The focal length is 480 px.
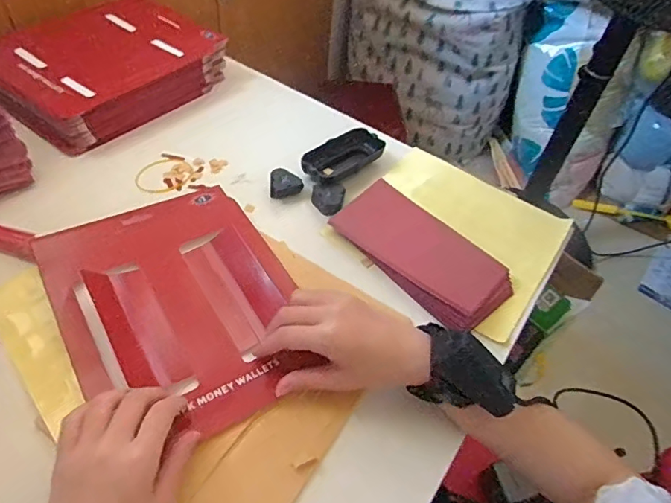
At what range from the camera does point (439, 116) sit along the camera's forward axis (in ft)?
4.61

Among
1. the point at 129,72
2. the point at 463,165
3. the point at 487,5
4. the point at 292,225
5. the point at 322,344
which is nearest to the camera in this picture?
the point at 322,344

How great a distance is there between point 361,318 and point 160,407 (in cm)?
16.1

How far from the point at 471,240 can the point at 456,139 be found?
98.7cm

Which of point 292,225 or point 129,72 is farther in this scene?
point 129,72

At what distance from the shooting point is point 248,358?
410 millimetres

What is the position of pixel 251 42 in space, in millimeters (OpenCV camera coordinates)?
(-234, -580, 1335)

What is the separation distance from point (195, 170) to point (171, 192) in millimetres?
46

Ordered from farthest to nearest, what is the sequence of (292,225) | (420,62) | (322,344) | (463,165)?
(463,165), (420,62), (292,225), (322,344)

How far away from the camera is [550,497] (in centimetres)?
40.6

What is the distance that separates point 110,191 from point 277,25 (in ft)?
3.22

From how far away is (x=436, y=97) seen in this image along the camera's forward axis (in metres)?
1.37

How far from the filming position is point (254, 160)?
1.917 feet

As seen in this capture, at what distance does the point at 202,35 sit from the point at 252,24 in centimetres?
70.7

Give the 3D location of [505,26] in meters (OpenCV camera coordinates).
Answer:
(0.426, -0.565, 1.206)

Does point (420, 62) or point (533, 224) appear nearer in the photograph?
point (533, 224)

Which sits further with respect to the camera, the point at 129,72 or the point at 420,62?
the point at 420,62

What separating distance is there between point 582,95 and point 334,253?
814 millimetres

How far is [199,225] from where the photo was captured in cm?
49.4

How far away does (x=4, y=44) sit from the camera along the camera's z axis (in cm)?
62.3

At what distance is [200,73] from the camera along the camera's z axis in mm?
659

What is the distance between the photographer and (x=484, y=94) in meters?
1.35

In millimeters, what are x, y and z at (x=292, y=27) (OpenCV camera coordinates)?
(-121, -626, 1346)
